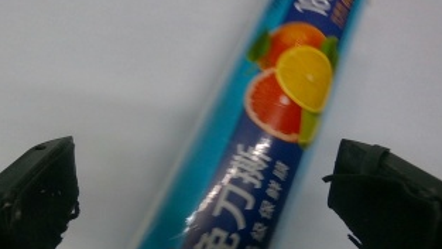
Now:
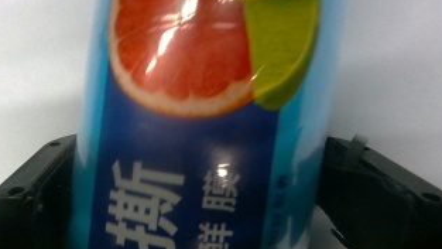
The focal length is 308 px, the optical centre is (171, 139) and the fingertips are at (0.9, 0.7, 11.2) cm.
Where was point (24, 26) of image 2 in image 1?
[139, 85]
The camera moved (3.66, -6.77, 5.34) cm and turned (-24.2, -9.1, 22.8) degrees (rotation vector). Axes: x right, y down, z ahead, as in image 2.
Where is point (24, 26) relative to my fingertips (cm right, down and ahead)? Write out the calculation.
Same point in image 1: (139, 85)
Lens distortion: small
With the camera's turn undone = (139, 85) rotated by (24.2, 9.1, -22.8) degrees = (136, -54)
Parallax in x = 136 - 24 = 112 px
Pixels from centre = 136 - 171 = -35 px
Depth = (focal length · move right - pixels from centre · move ahead) / parallax = (308 · 3.66 - (-35) · 5.34) / 112 = (1127.28 - (-186.9)) / 112 = 1314.18 / 112 = 11.7 cm
Right of the camera = (x - centre x) · depth / focal length = (24 - 171) · 11.7 / 308 = -5.6 cm
Down from the camera = (y - centre y) · depth / focal length = (26 - 139) · 11.7 / 308 = -4.3 cm
Offset = (right, down, depth) - fingertips = (-5.6, -4.3, 11.7) - (0.9, 0.7, 11.2) = (-6.5, -5.0, 0.5) cm
Between the fingers? no
